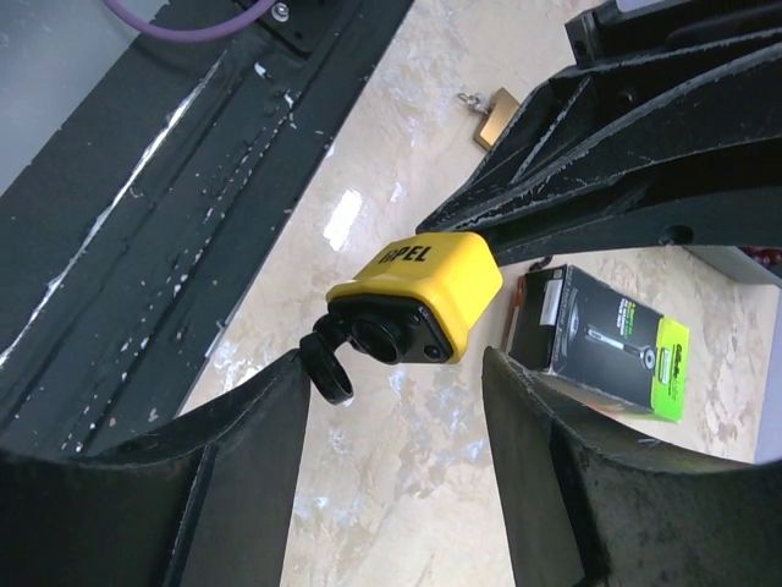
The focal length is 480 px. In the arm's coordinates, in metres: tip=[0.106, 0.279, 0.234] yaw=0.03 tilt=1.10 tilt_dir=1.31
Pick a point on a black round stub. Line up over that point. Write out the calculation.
Black round stub: pixel (324, 369)
Where the gripper would land: (396, 358)
Error right in the picture ≈ -0.023 m
Error up in the picture ≈ -0.003 m
Picture right, in the arm's axes = (cos(yaw), sin(yaw)) = (cos(0.03), sin(0.03)) = (1.000, 0.030)
Picture up, in the arm's axes = (-sin(yaw), cos(yaw)) = (-0.030, 1.000)
Move = error right × picture right + error up × picture up = -0.023 × (1.000, 0.030) + (-0.003) × (-0.030, 1.000) = (-0.023, -0.004) m
New position = tip + move = (0.106, 0.279) + (-0.023, -0.004) = (0.083, 0.275) m
Distance to move = √((-0.023)² + (-0.004)²) = 0.023 m
Already lined up (within 0.02 m)? 0.023 ≥ 0.02, so no
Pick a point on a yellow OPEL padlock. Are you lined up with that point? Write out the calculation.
Yellow OPEL padlock: pixel (411, 306)
Where the gripper would land: (396, 358)
Error right in the picture ≈ -0.007 m, after correcting for the viewing angle (in raw pixels, the point is right of the landing spot)
Error up in the picture ≈ 0.014 m
Picture right, in the arm's axes = (cos(yaw), sin(yaw)) = (cos(0.03), sin(0.03)) = (1.000, 0.030)
Picture up, in the arm's axes = (-sin(yaw), cos(yaw)) = (-0.030, 1.000)
Move = error right × picture right + error up × picture up = -0.007 × (1.000, 0.030) + 0.014 × (-0.030, 1.000) = (-0.007, 0.014) m
New position = tip + move = (0.106, 0.279) + (-0.007, 0.014) = (0.099, 0.293) m
Distance to move = √((-0.007)² + 0.014²) = 0.016 m
Lined up (within 0.02 m)? 0.016 < 0.02, so yes
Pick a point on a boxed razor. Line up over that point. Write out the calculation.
Boxed razor: pixel (599, 347)
Where the gripper would land: (396, 358)
Error right in the picture ≈ 0.282 m
Error up in the picture ≈ 0.017 m
Picture right, in the arm's axes = (cos(yaw), sin(yaw)) = (cos(0.03), sin(0.03)) = (1.000, 0.030)
Picture up, in the arm's axes = (-sin(yaw), cos(yaw)) = (-0.030, 1.000)
Move = error right × picture right + error up × picture up = 0.282 × (1.000, 0.030) + 0.017 × (-0.030, 1.000) = (0.281, 0.025) m
New position = tip + move = (0.106, 0.279) + (0.281, 0.025) = (0.387, 0.304) m
Distance to move = √(0.281² + 0.025²) = 0.282 m
Already lined up (within 0.02 m)? 0.282 ≥ 0.02, so no
